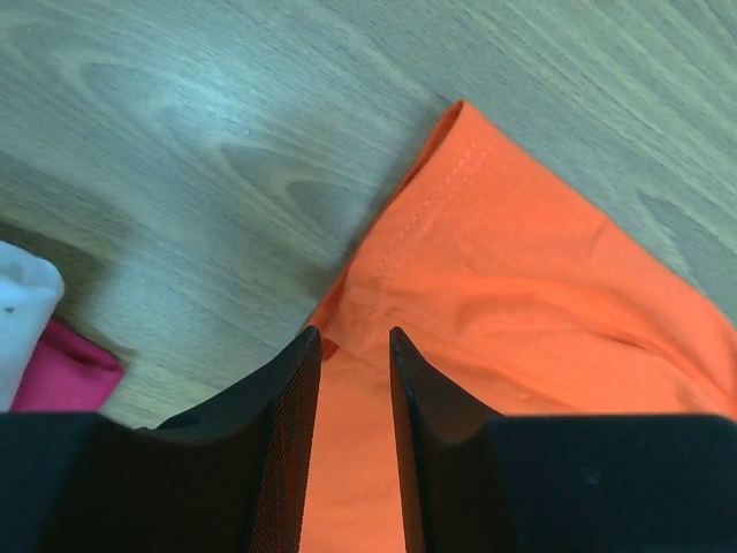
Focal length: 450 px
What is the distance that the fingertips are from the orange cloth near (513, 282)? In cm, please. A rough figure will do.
Roughly 8 cm.
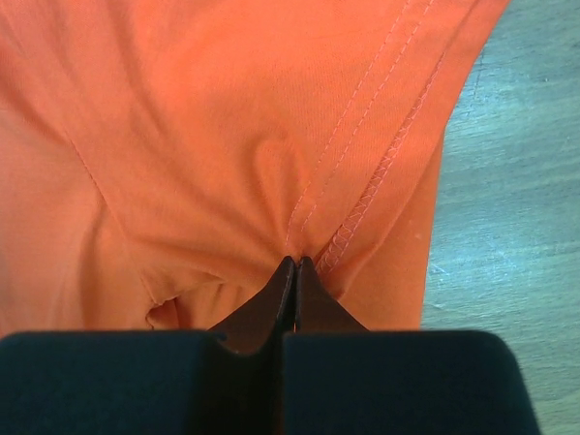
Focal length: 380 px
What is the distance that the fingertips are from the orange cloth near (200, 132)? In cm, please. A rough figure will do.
Roughly 6 cm.
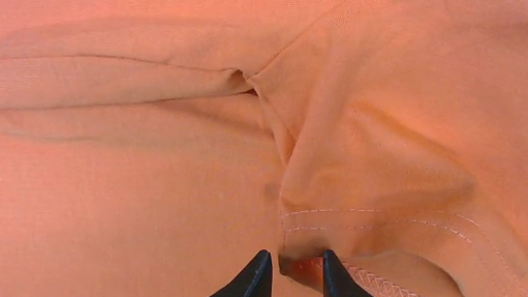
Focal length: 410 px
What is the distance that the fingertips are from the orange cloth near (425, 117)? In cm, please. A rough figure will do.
Roughly 7 cm.
